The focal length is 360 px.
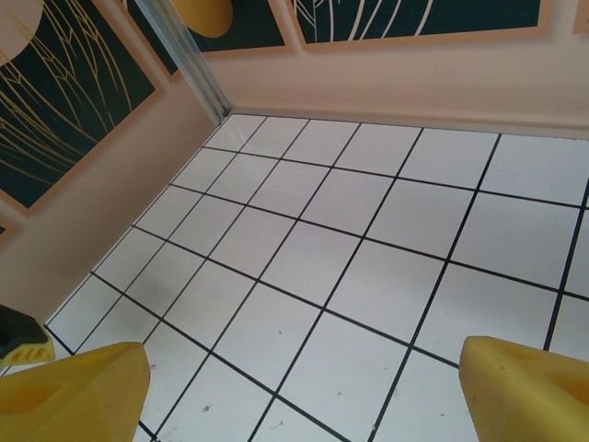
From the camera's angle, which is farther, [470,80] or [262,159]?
[262,159]

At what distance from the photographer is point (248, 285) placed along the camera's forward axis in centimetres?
45.8

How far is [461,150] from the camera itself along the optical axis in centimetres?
46.4

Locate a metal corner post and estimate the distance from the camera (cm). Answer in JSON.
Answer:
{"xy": [189, 55], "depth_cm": 70.5}

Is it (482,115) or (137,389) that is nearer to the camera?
(137,389)

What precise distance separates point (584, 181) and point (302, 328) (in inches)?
13.18

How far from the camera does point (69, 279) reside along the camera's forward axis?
635 mm

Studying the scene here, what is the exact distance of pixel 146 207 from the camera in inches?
25.84

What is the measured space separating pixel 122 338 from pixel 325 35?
0.511 meters

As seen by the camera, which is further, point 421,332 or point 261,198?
point 261,198

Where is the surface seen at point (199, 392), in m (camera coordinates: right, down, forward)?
(-0.103, 0.182, 0.392)

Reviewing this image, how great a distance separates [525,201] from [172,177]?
1.854 ft

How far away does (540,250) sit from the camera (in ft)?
1.152

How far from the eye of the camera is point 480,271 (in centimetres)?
36.1

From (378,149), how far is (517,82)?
18.4cm

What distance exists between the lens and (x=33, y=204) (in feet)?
1.895

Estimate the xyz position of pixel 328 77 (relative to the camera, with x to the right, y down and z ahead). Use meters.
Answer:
(0.055, -0.239, 0.589)

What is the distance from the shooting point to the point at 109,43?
2.005ft
